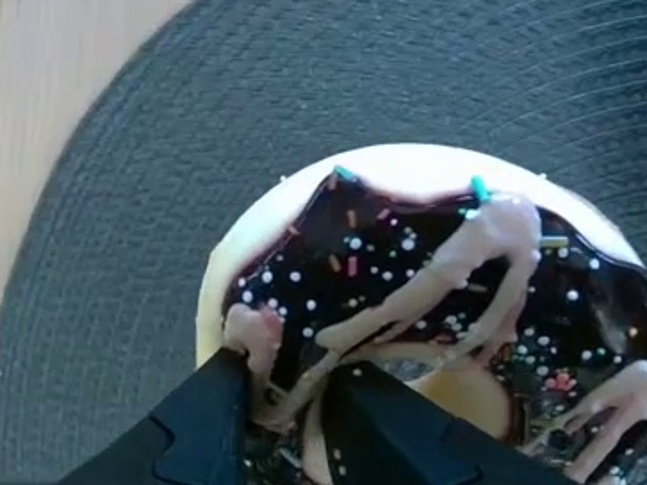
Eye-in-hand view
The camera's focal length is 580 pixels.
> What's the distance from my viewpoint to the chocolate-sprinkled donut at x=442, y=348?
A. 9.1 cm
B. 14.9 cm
A
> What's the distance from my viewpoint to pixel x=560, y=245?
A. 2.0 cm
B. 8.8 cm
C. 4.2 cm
B
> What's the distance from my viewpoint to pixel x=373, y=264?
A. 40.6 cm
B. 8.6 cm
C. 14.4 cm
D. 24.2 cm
B
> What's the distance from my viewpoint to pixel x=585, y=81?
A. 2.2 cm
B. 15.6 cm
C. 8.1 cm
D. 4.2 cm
B
